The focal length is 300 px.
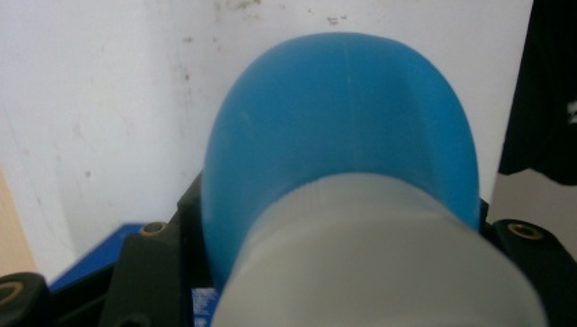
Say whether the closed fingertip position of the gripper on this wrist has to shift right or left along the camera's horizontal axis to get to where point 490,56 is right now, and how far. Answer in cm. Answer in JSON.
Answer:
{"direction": "right", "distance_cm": 16.4}

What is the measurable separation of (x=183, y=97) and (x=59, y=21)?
123mm

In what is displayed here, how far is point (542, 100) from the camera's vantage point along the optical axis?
266 millimetres

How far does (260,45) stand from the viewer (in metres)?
0.256

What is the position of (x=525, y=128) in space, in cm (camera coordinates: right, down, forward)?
(22.5, -3.2, 27.5)

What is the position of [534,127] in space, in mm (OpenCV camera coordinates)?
(232, -33, 275)

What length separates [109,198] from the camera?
12.21 inches

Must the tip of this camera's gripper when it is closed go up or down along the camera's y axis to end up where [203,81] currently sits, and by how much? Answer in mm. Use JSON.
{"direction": "up", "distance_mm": 81}

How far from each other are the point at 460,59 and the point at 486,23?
32 millimetres

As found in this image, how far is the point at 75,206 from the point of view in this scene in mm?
315

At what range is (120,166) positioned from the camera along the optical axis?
0.978 ft

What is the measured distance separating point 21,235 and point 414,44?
1.497ft

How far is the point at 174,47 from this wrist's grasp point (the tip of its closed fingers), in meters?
0.214

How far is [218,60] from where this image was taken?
0.859 feet

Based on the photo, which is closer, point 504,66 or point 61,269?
point 504,66

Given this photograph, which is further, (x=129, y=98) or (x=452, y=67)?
(x=129, y=98)

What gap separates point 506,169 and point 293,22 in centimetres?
24.7

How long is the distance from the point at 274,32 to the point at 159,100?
0.123 m

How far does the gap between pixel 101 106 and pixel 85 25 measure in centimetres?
7.2

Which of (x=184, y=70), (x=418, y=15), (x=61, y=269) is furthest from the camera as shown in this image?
(x=61, y=269)

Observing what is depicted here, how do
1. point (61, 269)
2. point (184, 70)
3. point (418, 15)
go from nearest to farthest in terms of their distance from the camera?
1. point (418, 15)
2. point (184, 70)
3. point (61, 269)

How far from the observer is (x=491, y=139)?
27.3cm

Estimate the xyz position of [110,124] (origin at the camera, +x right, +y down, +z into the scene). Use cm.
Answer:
(-17.1, -3.7, 28.5)

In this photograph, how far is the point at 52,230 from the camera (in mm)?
327

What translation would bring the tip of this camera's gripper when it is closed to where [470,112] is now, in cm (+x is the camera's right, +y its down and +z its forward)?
(15.6, -5.3, 15.4)

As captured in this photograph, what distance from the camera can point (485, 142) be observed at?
0.274 m
